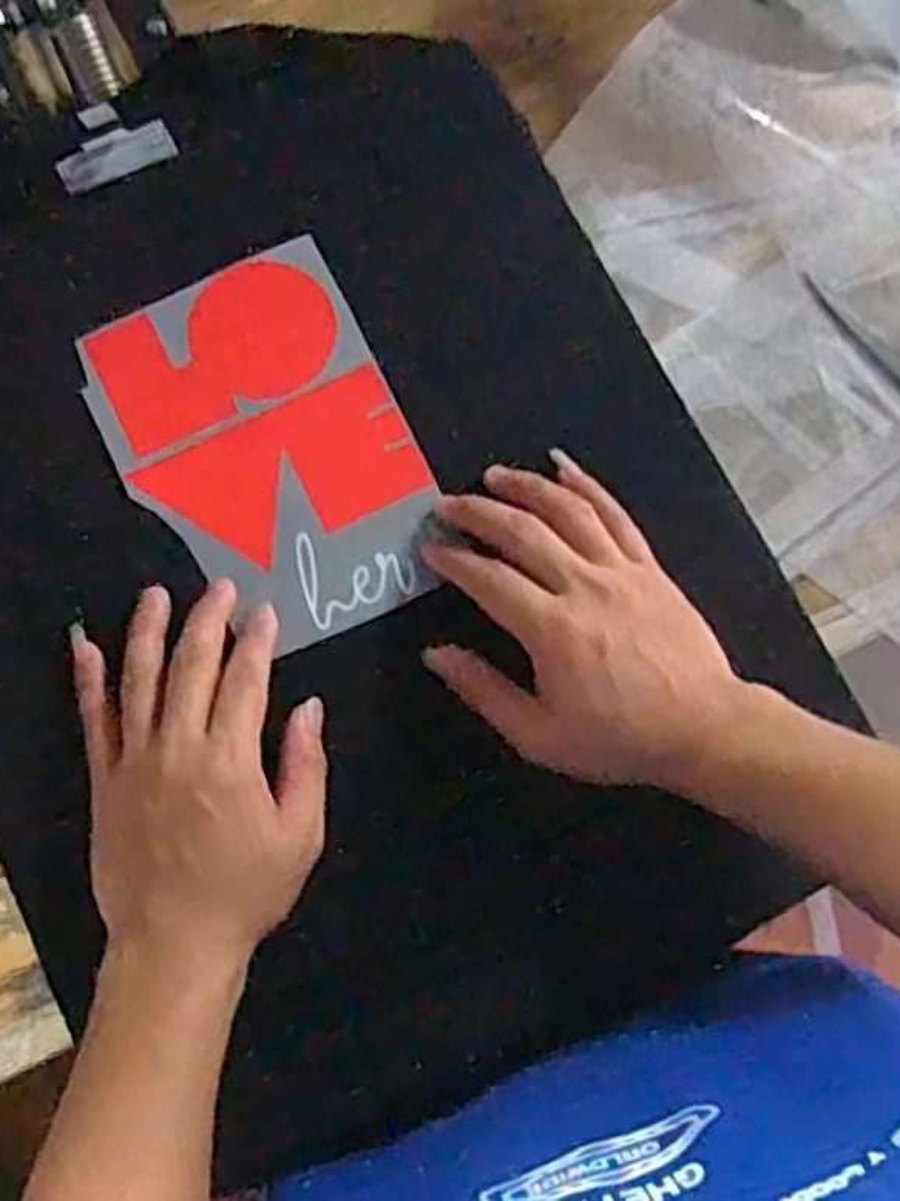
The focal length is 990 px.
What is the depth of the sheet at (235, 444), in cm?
49.9
